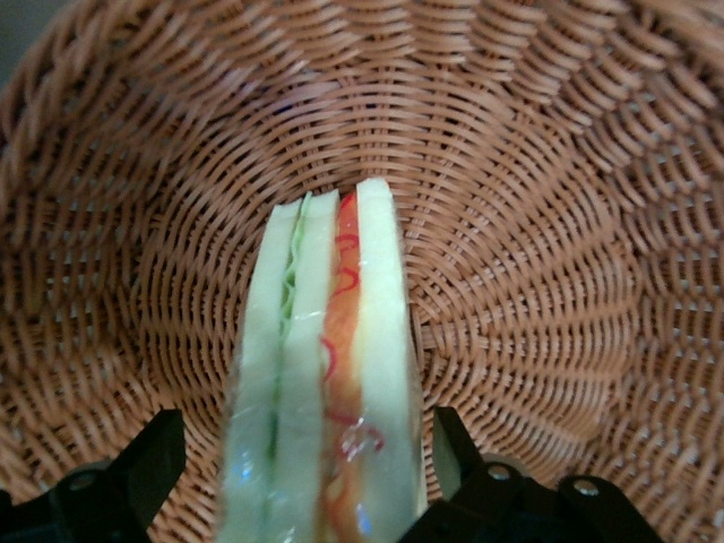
<question>Depth of the sandwich at pixel (328, 373) from the viewer? Tell me briefly.</question>
<answer>The depth is 124 millimeters.</answer>
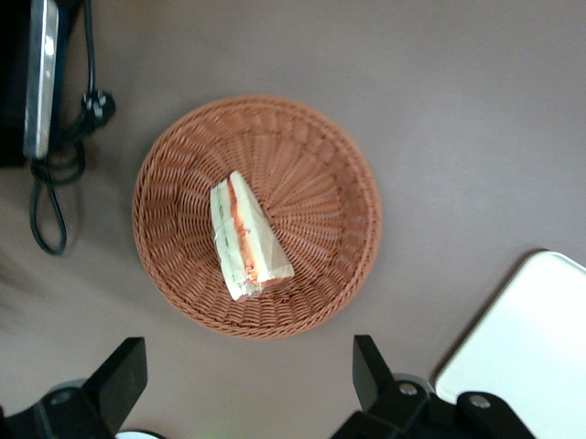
<question>Depth of the basket at pixel (321, 183) from the viewer? Tell me briefly.</question>
<answer>The depth is 451 millimeters.</answer>
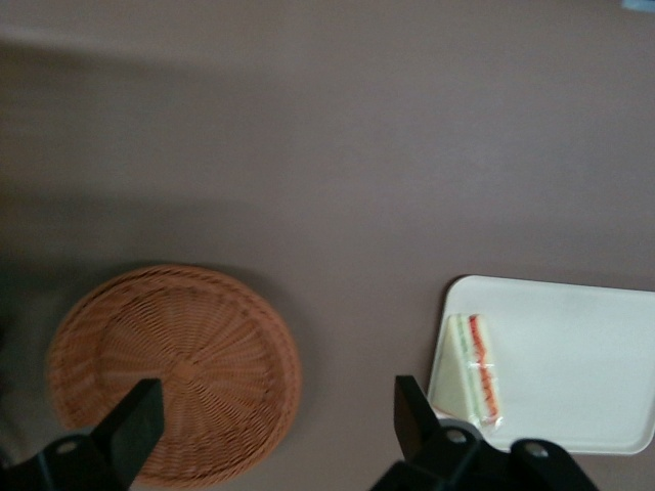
<question>Depth of the sandwich at pixel (480, 366) from the viewer? Tell me briefly.</question>
<answer>The depth is 522 millimeters.</answer>
